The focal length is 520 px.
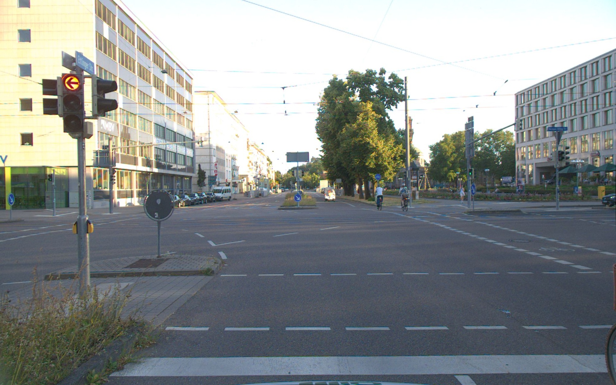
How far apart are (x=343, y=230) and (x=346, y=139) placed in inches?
1809

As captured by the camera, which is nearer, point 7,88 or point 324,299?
point 324,299

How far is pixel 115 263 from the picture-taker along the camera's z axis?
10.8 meters

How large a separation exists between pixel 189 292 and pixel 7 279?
14.5 feet

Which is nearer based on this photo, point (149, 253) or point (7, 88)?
point (149, 253)

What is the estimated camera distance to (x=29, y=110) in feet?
179

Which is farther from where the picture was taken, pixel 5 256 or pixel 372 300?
pixel 5 256

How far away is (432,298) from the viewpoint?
7662 millimetres

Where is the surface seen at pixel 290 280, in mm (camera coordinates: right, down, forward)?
(-405, 1538, 9181)

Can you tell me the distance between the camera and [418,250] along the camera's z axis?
13669 mm

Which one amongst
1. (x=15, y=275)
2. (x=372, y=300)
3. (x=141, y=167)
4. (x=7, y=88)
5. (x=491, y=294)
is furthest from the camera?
(x=141, y=167)

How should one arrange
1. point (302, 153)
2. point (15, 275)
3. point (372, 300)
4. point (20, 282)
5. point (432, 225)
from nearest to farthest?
point (372, 300) → point (20, 282) → point (15, 275) → point (432, 225) → point (302, 153)

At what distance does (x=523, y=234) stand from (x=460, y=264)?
697cm

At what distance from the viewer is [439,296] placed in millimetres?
7727

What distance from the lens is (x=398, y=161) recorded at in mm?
60304

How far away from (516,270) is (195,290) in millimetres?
6284

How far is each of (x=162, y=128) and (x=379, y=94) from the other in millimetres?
33617

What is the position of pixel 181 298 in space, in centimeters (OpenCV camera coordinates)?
(-191, 151, 751)

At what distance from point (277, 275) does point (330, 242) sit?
5.95 meters

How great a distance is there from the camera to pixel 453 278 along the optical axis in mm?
9344

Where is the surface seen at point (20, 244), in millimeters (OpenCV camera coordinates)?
(-9453, 1710, 16713)

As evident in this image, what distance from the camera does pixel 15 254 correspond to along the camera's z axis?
14.4 m

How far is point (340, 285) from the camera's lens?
8.75 meters
